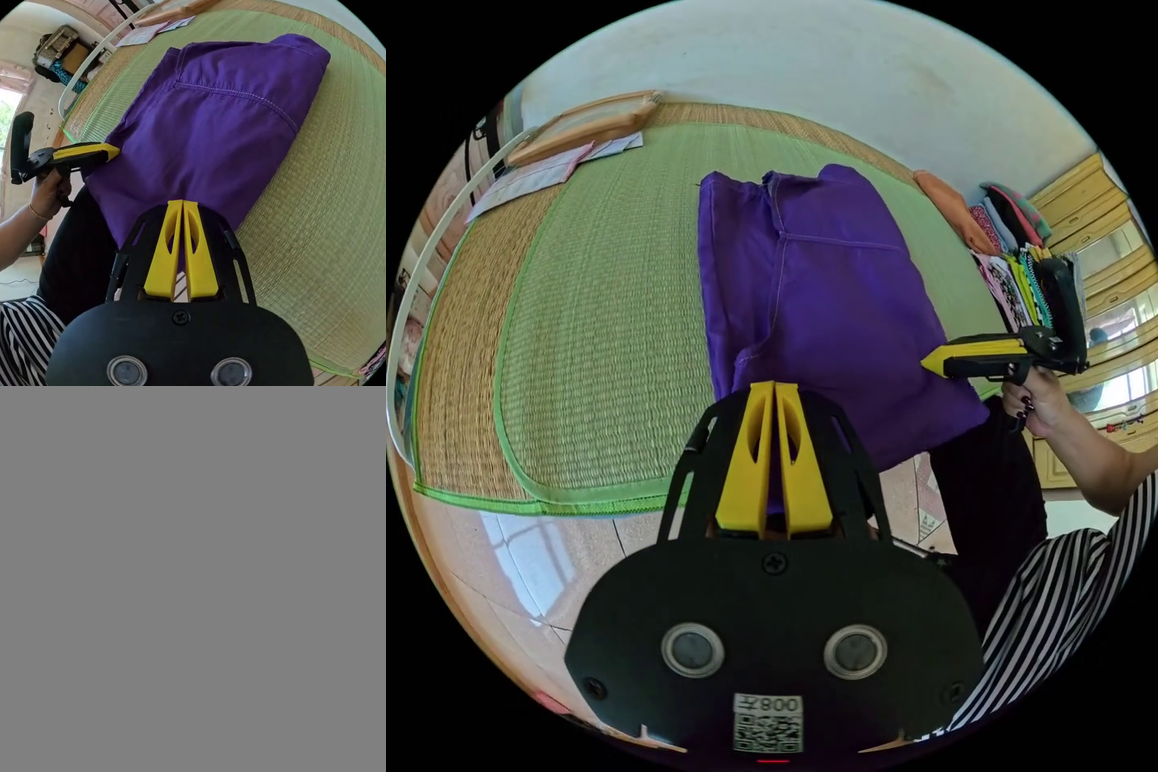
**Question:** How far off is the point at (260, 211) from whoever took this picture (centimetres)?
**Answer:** 21.7 cm from the camera.

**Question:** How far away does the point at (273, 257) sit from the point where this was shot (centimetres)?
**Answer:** Maybe 19.6 cm.

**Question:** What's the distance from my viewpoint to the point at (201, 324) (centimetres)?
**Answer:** The camera is 3.9 cm from the point at (201, 324).

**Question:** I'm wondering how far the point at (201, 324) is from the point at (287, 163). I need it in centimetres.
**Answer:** Close to 25.1 cm.

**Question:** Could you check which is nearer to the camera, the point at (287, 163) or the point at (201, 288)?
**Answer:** The point at (201, 288) is in front.

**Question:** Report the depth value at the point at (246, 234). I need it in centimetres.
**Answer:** Estimated at 21.8 cm.

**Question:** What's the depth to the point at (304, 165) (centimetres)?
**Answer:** It's about 19.7 cm away.

